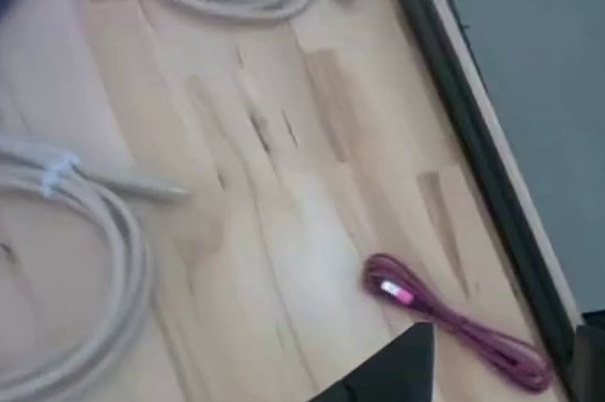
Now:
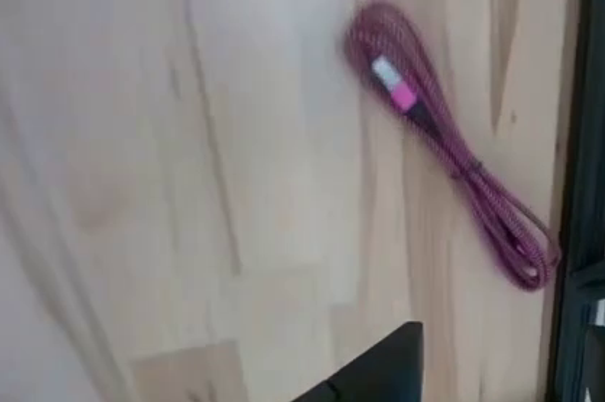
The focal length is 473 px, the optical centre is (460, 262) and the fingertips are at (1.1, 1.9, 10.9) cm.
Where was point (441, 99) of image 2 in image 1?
[428, 290]
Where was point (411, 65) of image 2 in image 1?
[404, 279]
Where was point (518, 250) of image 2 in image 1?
[519, 368]
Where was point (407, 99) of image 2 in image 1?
[407, 297]
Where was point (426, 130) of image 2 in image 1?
[424, 311]
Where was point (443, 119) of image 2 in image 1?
[432, 300]
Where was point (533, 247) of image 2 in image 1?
[529, 362]
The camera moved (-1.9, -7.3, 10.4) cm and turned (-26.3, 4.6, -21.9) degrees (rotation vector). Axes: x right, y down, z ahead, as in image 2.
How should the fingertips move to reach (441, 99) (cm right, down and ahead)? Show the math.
Match in image 1: (428, 290)
Lens distortion: small
With the camera's turn undone = (428, 290) rotated by (26.3, -4.6, 21.9) degrees = (421, 43)
Disparity in y = 43 - 99 = -56 px
Pixels from centre = 43 - 262 = -219 px
Depth = (focal length * move down - pixels from centre * move ahead) / disparity = (473 * (-7.3) - (-219) * 10.4) / (-56) = (-3452.9 - (-2277.6)) / (-56) = -1175.3 / (-56) = 21.0 cm
Right of the camera = (x - centre x) * depth / focal length = (441 - 460) * 21.0 / 473 = -0.8 cm
Down from the camera = (y - centre y) * depth / focal length = (99 - 262) * 21.0 / 473 = -7.2 cm
From the fingertips = (right, down, depth) - fingertips = (-0.8, -7.2, 21.0) - (1.1, 1.9, 10.9) = (-1.9, -9.1, 10.1) cm
Between the fingers? no
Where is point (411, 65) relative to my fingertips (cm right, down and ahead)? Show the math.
Match in image 1: (404, 279)
Lens distortion: small
With the camera's turn undone = (404, 279) rotated by (26.3, -4.6, 21.9) degrees = (400, 19)
Disparity in y = 19 - 65 = -46 px
Pixels from centre = 19 - 262 = -243 px
Depth = (focal length * move down - pixels from centre * move ahead) / disparity = (473 * (-7.3) - (-243) * 10.4) / (-46) = (-3452.9 - (-2527.2)) / (-46) = -925.7 / (-46) = 20.1 cm
Right of the camera = (x - centre x) * depth / focal length = (411 - 460) * 20.1 / 473 = -2.1 cm
Down from the camera = (y - centre y) * depth / focal length = (65 - 262) * 20.1 / 473 = -8.4 cm
From the fingertips = (right, down, depth) - fingertips = (-2.1, -8.4, 20.1) - (1.1, 1.9, 10.9) = (-3.2, -10.3, 9.2) cm
Between the fingers? no
